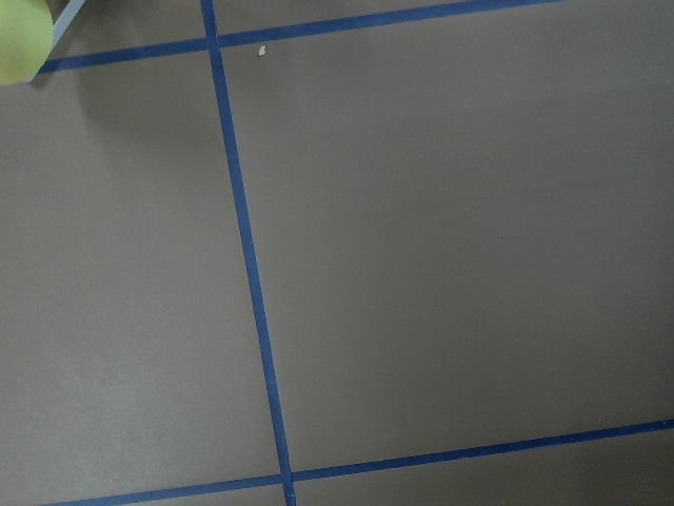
Let me know the depth of the surface at (415, 480).
approximately 47 cm
Let me know the depth of the surface at (552, 45).
approximately 41 cm
Let me know the depth of the surface at (433, 376).
approximately 46 cm
